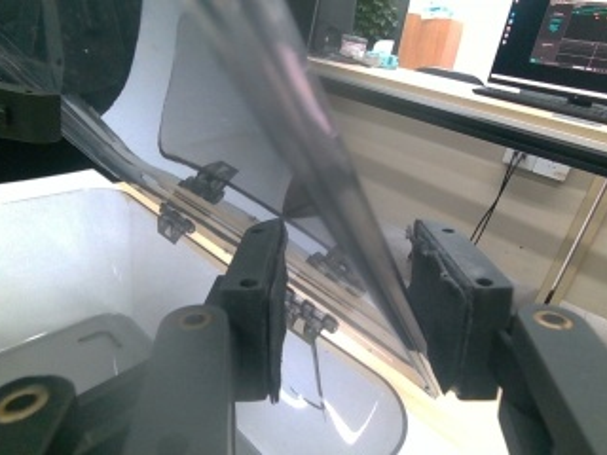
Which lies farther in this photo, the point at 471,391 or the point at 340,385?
the point at 340,385

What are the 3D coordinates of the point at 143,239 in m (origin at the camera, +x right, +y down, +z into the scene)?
(-0.101, 0.008, 0.261)

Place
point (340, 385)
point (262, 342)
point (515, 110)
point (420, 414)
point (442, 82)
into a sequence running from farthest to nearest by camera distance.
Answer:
1. point (442, 82)
2. point (515, 110)
3. point (420, 414)
4. point (340, 385)
5. point (262, 342)

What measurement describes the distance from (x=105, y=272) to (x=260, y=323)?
0.247 metres

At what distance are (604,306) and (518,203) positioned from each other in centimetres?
37.5

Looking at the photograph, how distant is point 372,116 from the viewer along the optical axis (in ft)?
4.753

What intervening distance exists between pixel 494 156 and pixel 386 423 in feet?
3.990

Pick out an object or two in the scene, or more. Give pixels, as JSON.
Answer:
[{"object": "lid", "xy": [293, 114]}]

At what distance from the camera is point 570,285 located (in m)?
1.189

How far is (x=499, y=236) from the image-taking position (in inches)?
49.45

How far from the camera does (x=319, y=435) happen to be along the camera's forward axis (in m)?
0.185

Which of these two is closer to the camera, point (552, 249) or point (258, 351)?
point (258, 351)

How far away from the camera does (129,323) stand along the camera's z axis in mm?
294

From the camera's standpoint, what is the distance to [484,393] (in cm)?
7.8

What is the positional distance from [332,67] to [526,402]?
56.97 inches

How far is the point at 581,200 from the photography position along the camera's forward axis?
3.608 ft

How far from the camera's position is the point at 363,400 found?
0.159m

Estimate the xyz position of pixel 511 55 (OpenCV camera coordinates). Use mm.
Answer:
(731, -605, 1421)
